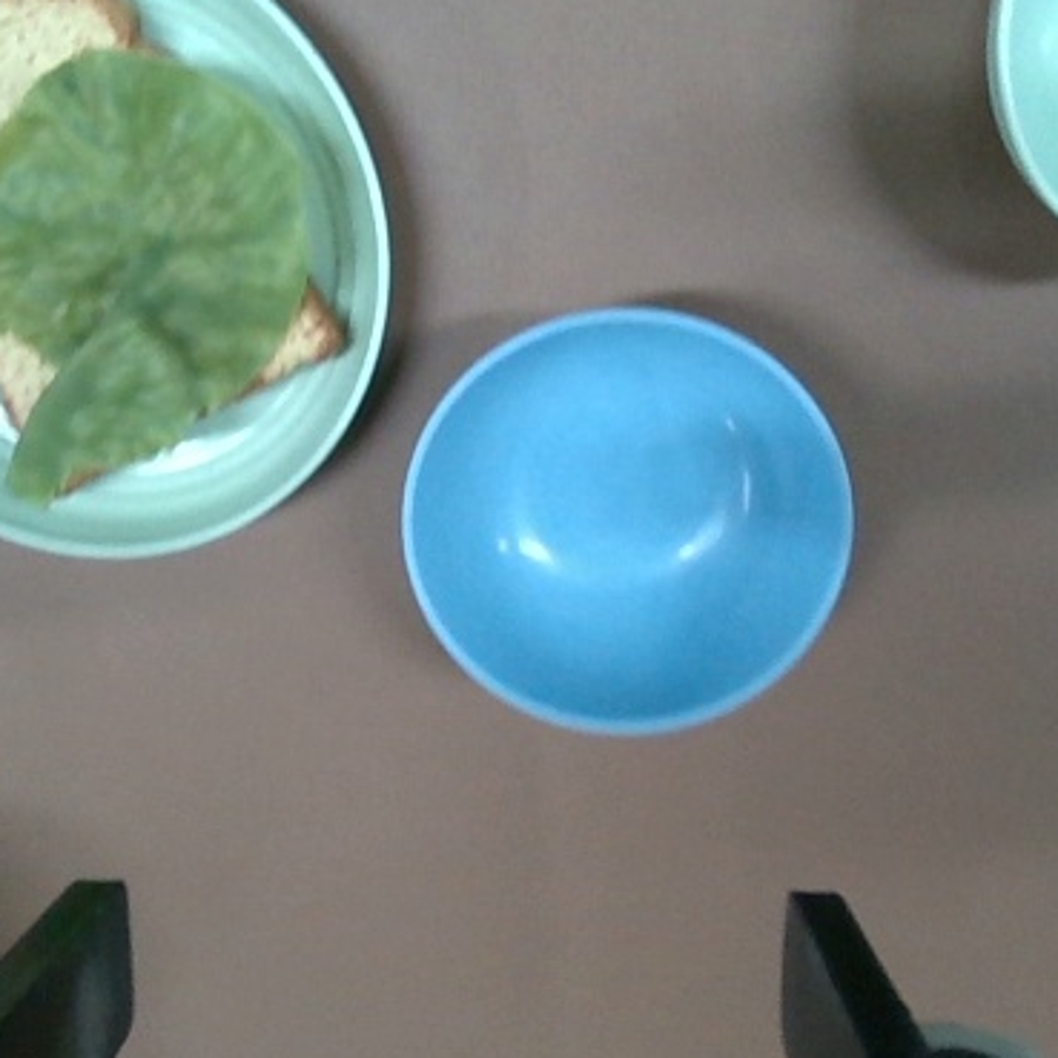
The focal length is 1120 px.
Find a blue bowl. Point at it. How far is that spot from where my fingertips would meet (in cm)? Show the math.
Where the fingertips would meet: pixel (458, 951), depth ≈ 16.4 cm
Blue bowl: pixel (629, 483), depth ≈ 37.5 cm
Ahead = object depth - fingertip depth = 37.5 - 16.4 = 21.1 cm
Right of the fingertips ≈ 4.4 cm
Down from the fingertips ≈ -7.8 cm
Straight-line distance = √(ahead² + right² + down²) = √(21.1² + 4.4² + (-7.8)²) = 22.9 cm
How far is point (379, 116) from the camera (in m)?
0.353
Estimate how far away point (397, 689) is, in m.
0.418
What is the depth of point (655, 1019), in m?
0.460
